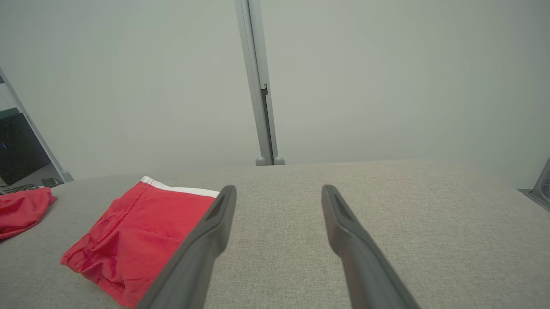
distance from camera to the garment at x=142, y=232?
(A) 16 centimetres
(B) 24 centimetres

(B) 24 centimetres

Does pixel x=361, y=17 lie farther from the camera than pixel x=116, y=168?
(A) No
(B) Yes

(A) No

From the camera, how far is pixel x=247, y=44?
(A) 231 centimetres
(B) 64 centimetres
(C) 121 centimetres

(B) 64 centimetres

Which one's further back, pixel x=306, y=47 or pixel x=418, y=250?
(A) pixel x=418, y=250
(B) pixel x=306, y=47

(B) pixel x=306, y=47

